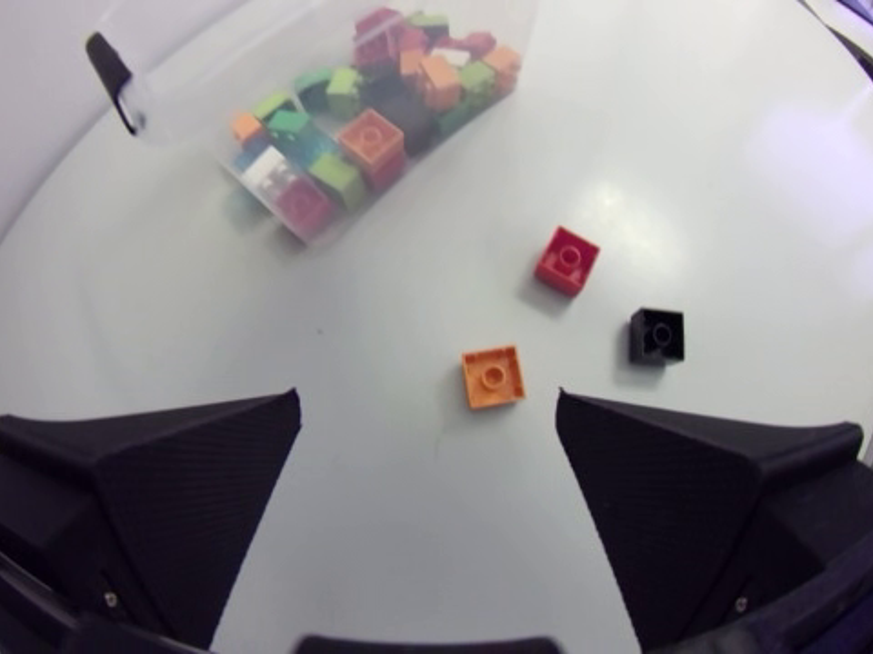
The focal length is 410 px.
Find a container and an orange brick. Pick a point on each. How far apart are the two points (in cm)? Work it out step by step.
Container: at (321, 89), depth: about 16.8 cm
Orange brick: at (493, 382), depth: about 23.0 cm
Offset across the image: about 16.8 cm
Depth offset = 23.0 - 16.8 = 6.2 cm
Distance = sqrt(offset across the image^2 + depth offset^2) = sqrt(16.8^2 + 6.2^2) = 17.9 cm
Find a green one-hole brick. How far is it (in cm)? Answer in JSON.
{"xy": [331, 171], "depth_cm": 22.7}
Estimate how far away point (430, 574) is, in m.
0.209
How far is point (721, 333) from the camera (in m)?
0.239
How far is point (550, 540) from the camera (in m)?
0.210
